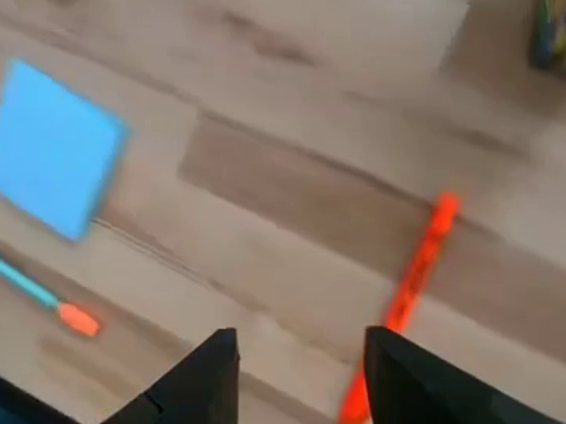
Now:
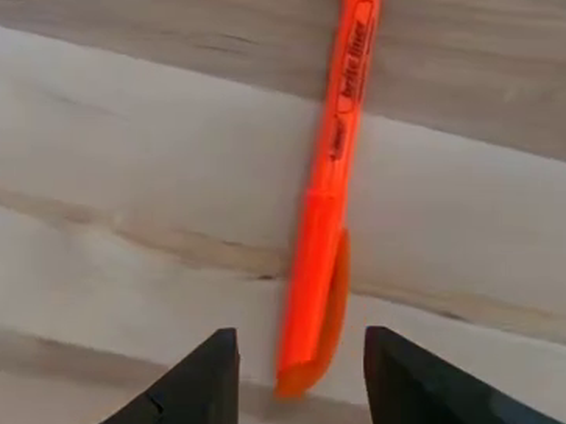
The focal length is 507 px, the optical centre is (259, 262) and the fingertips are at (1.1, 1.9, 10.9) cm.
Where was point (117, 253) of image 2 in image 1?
[273, 329]
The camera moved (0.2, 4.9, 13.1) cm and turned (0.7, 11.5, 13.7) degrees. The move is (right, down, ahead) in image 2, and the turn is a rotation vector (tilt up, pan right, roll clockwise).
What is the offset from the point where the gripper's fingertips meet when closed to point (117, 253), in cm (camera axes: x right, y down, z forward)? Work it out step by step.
Match in image 1: (273, 329)
Lens distortion: small
Corrected for the turn = (273, 329) rotated by (-0.7, -11.5, -13.7) degrees = (188, 343)
Shift in y = 343 - 253 = 90 px
Pixels from centre = 343 - 262 = 81 px
Depth = (focal length * move down - pixels from centre * move ahead) / shift = (507 * 4.9 - 81 * 13.1) / 90 = (2484.3 - 1061.1) / 90 = 1423.2 / 90 = 15.8 cm
Right of the camera = (x - centre x) * depth / focal length = (117 - 259) * 15.8 / 507 = -4.4 cm
Down from the camera = (y - centre y) * depth / focal length = (253 - 262) * 15.8 / 507 = -0.3 cm
Offset = (right, down, depth) - fingertips = (-4.4, -0.3, 15.8) - (1.1, 1.9, 10.9) = (-5.5, -2.2, 4.9) cm
Between the fingers? no
